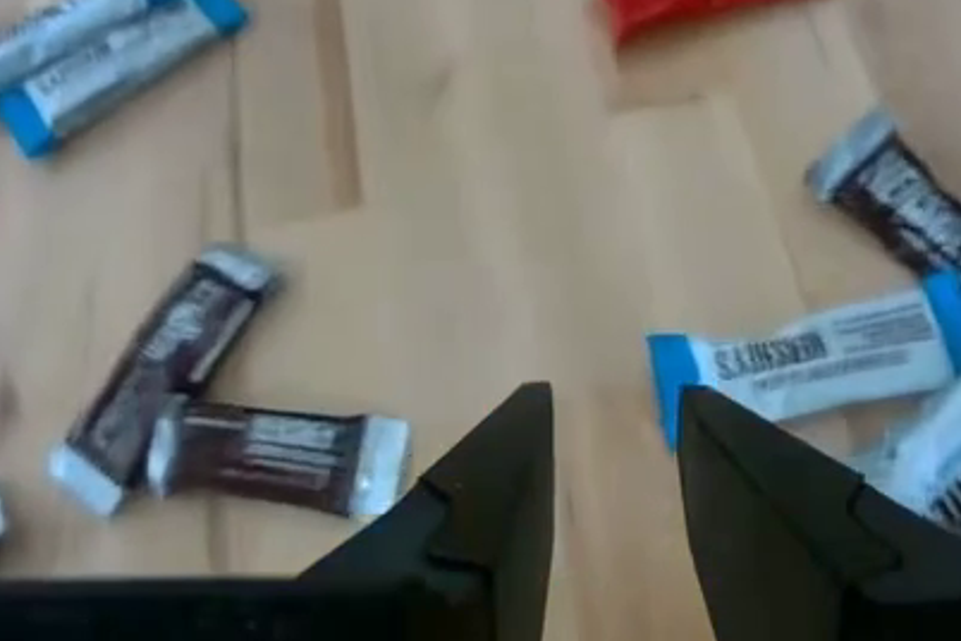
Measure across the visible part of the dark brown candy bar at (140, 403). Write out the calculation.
Actual size ~ 9.1 cm
Endpoints: (76, 495), (248, 251)
Size in the image = sqrt((248 - 76)**2 + (495 - 251)**2) = 299 px
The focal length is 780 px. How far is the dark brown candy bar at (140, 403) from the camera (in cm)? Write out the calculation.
Depth = focal length * actual size / size in the image = 780 * 9.1 / 299 = 23.7 cm
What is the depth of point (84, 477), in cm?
23.5
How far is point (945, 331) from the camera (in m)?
0.22
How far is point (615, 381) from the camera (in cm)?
23.5
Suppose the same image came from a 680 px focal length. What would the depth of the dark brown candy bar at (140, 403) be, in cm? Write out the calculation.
Depth = focal length * actual size / size in the image = 680 * 9.1 / 299 = 20.7 cm
